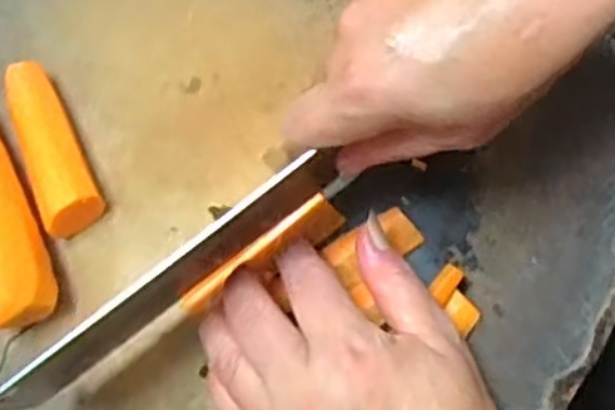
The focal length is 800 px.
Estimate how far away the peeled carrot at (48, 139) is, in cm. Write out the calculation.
Edge pixels: (14, 63), (82, 232)
Real size ≈ 8.5 cm
Size in the image = √((82 - 14)² + (232 - 63)²) = 182 px
Depth = focal length · real size / size in the image = 800 · 8.5 / 182 = 37.4 cm
